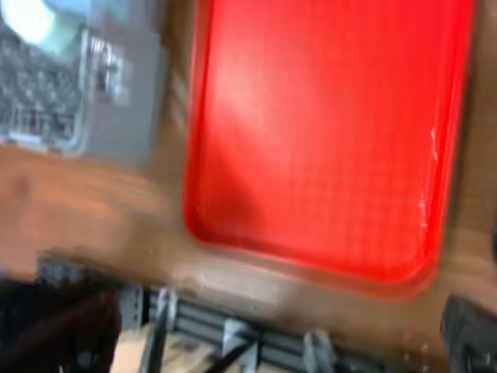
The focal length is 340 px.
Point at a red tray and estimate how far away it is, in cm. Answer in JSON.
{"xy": [330, 76], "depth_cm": 36.7}
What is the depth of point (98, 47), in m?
0.386
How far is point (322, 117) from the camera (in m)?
0.372
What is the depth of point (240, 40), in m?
0.412
